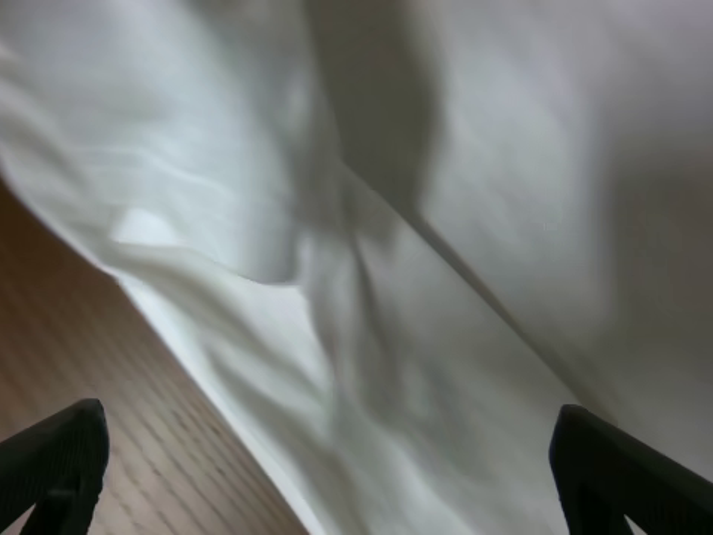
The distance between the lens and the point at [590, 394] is 17.0 cm.
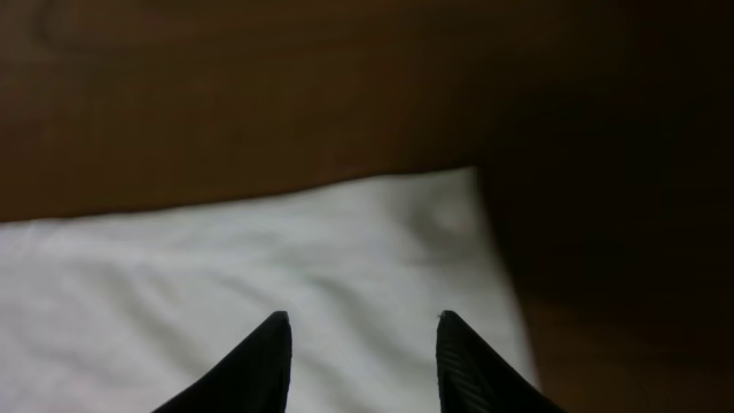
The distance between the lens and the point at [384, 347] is 15.4 cm.
